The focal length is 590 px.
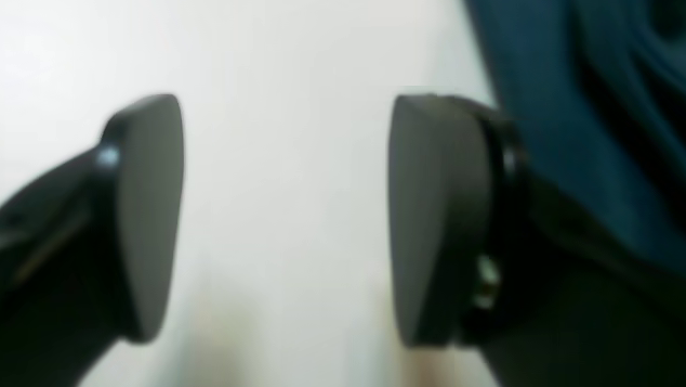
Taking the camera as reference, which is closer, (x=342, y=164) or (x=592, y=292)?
(x=592, y=292)

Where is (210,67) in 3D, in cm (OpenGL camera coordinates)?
(-3.7, 3.5, -15.9)

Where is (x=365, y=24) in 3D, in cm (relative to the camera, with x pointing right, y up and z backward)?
(0.6, 5.1, -17.5)

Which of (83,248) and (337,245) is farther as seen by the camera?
(337,245)

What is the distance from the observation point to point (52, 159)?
14.3cm

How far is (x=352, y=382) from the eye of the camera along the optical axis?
15.0cm

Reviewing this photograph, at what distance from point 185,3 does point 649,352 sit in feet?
0.466

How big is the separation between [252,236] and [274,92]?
4.1 centimetres

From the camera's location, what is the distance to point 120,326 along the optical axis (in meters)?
0.091

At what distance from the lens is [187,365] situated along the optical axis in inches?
5.53

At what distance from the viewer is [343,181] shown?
162 mm

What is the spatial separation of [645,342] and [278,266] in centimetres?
9.9

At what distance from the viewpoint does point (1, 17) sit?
14.7 centimetres

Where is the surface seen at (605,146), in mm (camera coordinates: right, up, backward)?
(76, 14, -178)

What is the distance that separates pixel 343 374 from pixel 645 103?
11.2cm

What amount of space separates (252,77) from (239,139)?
19 millimetres

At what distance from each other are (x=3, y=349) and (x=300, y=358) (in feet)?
0.296

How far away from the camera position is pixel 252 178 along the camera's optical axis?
0.510 feet

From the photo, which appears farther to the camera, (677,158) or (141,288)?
(677,158)

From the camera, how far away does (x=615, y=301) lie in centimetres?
6.9

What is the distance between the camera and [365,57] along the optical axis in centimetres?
17.3
